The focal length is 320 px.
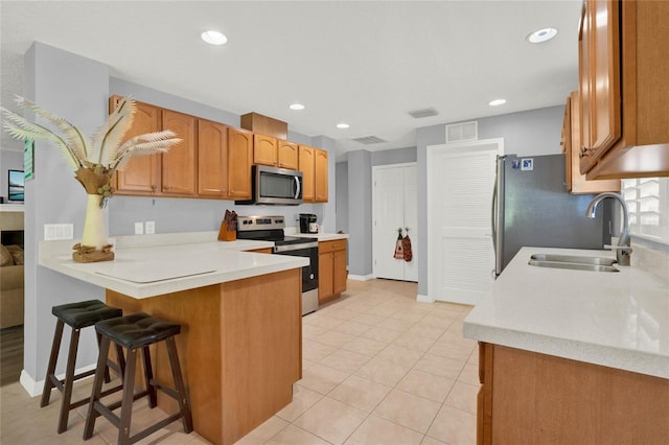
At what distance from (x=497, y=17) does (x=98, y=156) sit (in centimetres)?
270

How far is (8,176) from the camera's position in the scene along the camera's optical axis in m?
5.73

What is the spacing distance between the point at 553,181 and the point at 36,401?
428cm

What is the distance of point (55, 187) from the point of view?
7.74ft

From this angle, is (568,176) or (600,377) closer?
(600,377)

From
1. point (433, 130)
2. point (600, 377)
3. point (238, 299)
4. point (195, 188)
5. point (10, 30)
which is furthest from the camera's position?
point (433, 130)

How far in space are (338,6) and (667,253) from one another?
7.15 feet

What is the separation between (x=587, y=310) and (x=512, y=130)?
3.51 metres

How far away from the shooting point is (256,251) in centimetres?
329

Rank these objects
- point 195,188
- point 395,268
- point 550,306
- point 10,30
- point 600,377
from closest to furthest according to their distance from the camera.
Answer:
point 600,377 → point 550,306 → point 10,30 → point 195,188 → point 395,268

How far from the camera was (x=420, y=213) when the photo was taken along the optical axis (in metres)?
4.59

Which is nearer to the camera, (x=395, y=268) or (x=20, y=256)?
(x=20, y=256)

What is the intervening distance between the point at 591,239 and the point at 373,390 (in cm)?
220

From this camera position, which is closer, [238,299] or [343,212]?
[238,299]

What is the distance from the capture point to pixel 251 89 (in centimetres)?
313

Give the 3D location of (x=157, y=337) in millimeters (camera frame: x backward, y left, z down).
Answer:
(-1586, 891, 581)

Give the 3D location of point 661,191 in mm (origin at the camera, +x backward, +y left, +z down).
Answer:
(-1658, -1717, -162)

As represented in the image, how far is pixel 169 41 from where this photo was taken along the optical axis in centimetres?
227

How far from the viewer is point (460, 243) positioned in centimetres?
438

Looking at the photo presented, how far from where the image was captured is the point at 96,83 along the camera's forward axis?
8.34ft

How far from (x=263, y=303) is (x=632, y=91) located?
175 cm

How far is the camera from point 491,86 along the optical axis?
3086 millimetres

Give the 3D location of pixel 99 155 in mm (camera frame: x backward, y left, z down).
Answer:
(-2014, 1498, -430)
